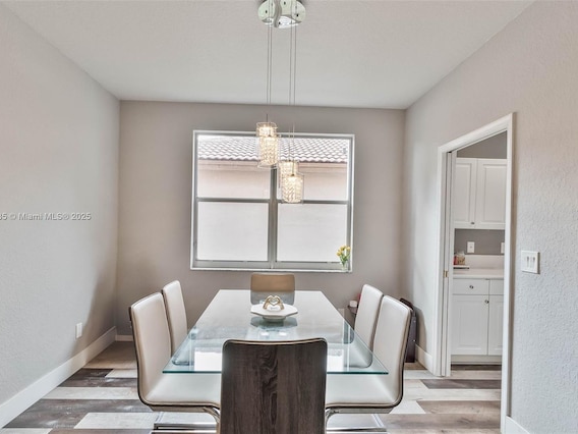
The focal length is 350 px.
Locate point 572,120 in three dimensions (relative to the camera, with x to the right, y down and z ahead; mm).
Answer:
(1425, -484, 1789)

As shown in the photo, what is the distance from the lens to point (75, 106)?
303 centimetres

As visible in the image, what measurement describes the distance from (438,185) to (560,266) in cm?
147

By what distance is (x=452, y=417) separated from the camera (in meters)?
2.50

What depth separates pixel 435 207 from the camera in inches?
128

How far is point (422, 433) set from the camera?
228 centimetres

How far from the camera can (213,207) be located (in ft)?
13.3

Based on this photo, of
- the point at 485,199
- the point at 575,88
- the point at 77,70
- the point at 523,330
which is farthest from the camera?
the point at 485,199

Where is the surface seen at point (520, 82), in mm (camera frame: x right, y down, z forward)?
(1420, -827, 2179)

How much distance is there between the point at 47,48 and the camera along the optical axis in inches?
103

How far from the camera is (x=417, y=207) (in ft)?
12.0

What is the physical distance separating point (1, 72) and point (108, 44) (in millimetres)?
746

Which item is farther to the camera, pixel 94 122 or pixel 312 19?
pixel 94 122

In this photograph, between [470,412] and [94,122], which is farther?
[94,122]

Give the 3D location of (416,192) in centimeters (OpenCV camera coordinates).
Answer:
(133, -26, 369)

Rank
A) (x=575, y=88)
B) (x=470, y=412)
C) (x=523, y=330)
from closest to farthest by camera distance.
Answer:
(x=575, y=88), (x=523, y=330), (x=470, y=412)

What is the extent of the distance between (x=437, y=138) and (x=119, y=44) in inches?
109

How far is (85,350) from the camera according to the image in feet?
10.8

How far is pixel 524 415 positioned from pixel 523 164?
4.88ft

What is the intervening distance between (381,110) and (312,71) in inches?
52.1

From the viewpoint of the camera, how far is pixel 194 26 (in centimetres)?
237

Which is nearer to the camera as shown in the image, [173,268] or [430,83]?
[430,83]

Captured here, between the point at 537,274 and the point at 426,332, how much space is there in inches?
61.8
